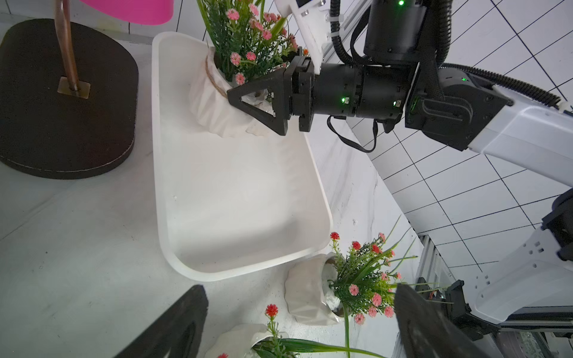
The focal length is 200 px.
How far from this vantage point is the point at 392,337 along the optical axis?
0.418 metres

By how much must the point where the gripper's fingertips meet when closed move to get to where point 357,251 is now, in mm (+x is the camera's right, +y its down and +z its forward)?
(78, 33, 153)

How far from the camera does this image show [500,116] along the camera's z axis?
0.197 meters

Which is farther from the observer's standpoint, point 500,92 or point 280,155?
point 280,155

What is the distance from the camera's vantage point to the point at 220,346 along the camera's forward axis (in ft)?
0.737

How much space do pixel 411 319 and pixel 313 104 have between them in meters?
0.214

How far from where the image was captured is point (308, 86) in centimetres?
21.3

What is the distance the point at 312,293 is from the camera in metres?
0.273

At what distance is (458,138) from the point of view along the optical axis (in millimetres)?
215

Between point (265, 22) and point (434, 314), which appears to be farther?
point (265, 22)

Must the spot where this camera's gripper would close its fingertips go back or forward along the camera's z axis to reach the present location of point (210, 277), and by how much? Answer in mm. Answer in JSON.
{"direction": "forward", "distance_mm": 106}

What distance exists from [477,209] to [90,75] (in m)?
0.893

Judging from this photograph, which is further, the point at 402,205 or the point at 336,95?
the point at 402,205

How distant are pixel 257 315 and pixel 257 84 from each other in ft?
0.926

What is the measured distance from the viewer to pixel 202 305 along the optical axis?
9.1 centimetres

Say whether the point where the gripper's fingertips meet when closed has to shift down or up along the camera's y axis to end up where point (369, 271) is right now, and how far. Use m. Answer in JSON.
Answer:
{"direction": "down", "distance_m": 0.054}

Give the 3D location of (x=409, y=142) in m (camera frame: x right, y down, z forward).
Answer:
(0.374, -0.114, 0.656)

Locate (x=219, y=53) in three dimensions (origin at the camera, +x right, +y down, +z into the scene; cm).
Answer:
(-9.2, -14.2, 24.2)

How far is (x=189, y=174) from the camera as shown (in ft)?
0.991

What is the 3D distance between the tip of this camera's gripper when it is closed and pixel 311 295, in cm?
20.4

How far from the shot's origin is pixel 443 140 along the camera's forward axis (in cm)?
22.0

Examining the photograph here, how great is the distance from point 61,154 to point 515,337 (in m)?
1.141

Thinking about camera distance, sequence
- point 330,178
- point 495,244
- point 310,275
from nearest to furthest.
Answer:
1. point 310,275
2. point 330,178
3. point 495,244

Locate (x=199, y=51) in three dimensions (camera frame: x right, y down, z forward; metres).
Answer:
(-0.161, -0.203, 0.339)

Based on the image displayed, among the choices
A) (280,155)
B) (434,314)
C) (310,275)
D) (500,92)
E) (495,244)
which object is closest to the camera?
(434,314)

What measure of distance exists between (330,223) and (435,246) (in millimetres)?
581

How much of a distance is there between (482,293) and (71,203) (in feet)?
2.068
